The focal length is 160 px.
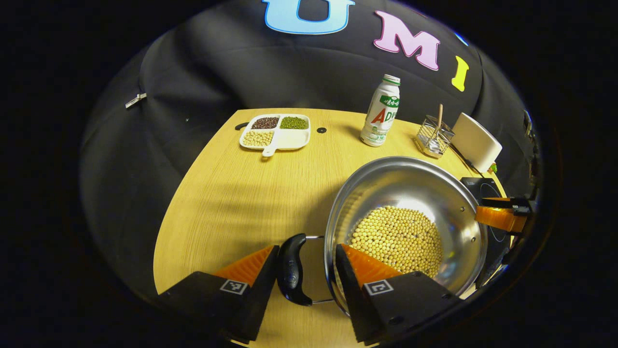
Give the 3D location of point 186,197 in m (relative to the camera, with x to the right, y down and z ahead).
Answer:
(-0.228, 0.045, 0.223)

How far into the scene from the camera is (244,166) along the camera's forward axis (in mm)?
288

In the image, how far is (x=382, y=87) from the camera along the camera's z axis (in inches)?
9.86

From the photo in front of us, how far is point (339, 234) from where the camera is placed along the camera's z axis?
17.5cm

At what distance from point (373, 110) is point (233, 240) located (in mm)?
392

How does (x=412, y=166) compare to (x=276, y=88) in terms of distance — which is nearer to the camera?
(x=412, y=166)

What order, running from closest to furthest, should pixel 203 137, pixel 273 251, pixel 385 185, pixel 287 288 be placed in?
pixel 287 288 < pixel 273 251 < pixel 385 185 < pixel 203 137

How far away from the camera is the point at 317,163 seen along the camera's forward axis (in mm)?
306

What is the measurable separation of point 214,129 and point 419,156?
29.40 inches

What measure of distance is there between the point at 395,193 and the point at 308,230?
154 mm

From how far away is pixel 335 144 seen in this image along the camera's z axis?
355mm

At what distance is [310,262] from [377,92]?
37.9 cm

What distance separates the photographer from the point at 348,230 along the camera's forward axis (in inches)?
7.63

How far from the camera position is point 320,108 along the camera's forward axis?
21.71 inches

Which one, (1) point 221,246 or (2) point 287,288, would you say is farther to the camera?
(1) point 221,246

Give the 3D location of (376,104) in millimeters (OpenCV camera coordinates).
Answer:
(152, -181, 283)

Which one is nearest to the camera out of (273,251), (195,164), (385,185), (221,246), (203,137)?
(273,251)

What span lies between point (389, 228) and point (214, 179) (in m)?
0.321

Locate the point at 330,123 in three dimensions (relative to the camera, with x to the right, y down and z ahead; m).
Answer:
(0.067, -0.183, 0.432)

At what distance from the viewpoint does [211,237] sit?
182 millimetres

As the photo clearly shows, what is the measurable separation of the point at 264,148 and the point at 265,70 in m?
0.355

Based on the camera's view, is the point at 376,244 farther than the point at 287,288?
Yes

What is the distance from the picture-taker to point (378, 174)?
195 millimetres
